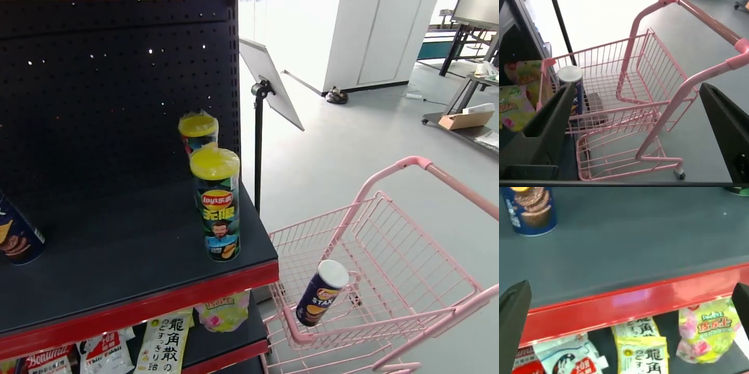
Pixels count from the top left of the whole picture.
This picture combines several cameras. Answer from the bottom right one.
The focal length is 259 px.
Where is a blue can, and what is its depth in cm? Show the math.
Pixel: (526, 195)
Endpoints: (503, 198), (550, 190)
Size in pixels = √((550 − 503)² + (198 − 190)²) = 48 px
True size ≈ 6.3 cm
Distance = focal length × true size / size in pixels = 259 × 6.3 / 48 = 34.0 cm
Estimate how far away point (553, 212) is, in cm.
36.6
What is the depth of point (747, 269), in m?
0.323
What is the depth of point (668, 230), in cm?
37.1
